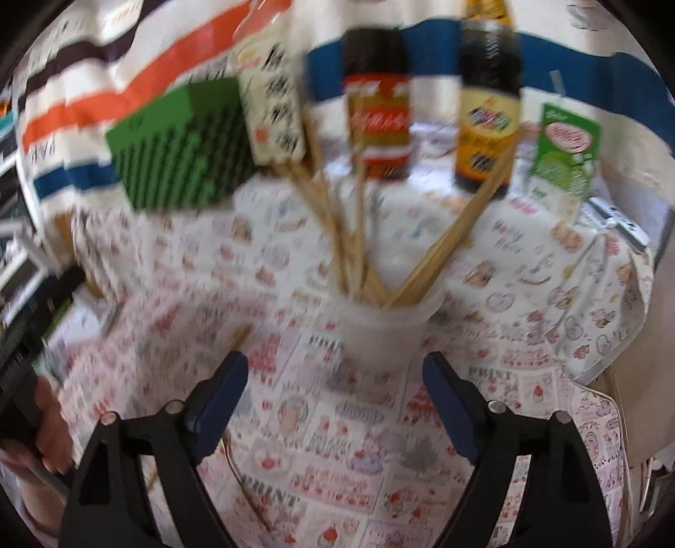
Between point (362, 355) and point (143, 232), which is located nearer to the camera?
point (362, 355)

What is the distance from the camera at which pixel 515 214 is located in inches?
7.28

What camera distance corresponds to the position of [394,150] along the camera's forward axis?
209 mm

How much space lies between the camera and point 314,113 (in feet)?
0.750

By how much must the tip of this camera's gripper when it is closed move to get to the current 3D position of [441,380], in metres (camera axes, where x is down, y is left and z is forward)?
(0.001, -0.040, -0.039)

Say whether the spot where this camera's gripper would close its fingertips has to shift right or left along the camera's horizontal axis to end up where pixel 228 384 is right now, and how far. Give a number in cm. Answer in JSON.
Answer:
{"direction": "left", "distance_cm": 4.3}

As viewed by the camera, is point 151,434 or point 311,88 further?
point 311,88

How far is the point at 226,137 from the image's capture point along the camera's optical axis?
216mm

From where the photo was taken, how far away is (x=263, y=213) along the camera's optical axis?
0.837ft

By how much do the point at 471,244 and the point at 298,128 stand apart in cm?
19.7

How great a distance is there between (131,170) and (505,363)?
0.491 m

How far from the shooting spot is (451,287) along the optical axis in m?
0.258

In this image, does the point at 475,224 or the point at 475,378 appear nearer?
the point at 475,224

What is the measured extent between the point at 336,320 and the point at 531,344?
244 mm

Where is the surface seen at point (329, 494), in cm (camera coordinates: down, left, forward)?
(16.9, 0.5, 15.8)

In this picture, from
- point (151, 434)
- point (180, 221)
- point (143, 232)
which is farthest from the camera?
point (143, 232)

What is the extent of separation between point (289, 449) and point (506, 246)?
26.9 centimetres

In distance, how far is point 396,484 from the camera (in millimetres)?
160

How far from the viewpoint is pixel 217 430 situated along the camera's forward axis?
73mm

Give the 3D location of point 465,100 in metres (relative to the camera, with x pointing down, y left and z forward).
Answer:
(-0.155, -0.108, 0.156)

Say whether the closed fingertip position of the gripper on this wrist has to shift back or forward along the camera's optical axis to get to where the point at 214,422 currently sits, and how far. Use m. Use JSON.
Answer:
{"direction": "back", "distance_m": 0.056}

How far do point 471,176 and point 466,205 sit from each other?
3.4 centimetres

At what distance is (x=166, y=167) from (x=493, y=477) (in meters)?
0.326

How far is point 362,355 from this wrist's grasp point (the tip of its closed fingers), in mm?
109

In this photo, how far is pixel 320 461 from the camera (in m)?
0.181

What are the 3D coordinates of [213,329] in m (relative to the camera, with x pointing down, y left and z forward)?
(0.057, 0.155, 0.300)

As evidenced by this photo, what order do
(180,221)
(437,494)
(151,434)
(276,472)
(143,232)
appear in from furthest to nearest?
(143,232) > (180,221) > (276,472) > (437,494) > (151,434)
